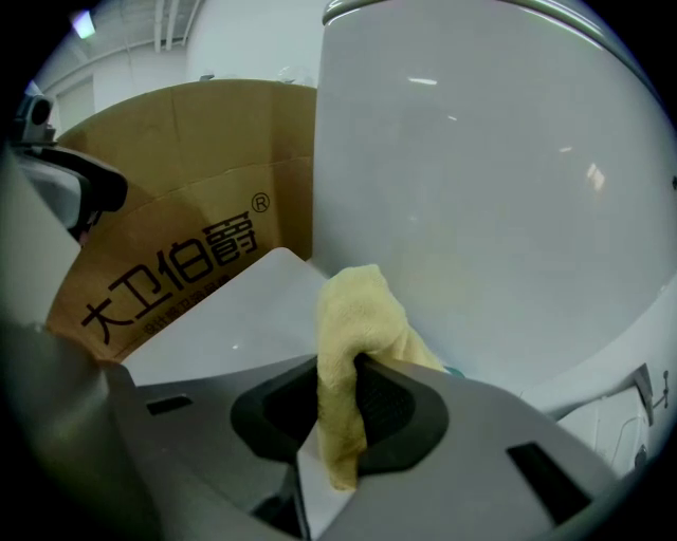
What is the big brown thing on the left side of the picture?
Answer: It is a cardboard box.
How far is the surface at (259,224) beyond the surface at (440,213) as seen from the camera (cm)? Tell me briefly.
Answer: Close to 16.8 cm.
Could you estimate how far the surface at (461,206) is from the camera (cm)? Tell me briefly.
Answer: It's about 8.6 cm away.
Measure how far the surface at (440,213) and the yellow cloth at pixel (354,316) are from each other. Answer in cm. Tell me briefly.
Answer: roughly 9.2 cm
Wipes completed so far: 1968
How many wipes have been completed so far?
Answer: 1968 wipes have been completed so far.
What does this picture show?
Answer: A gripper holds a pale yellow cloth in front of a large, glossy white curved surface, with a printed cardboard box behind it to the left.
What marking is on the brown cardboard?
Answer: It has large dark Chinese characters with a registered trademark symbol beside them.
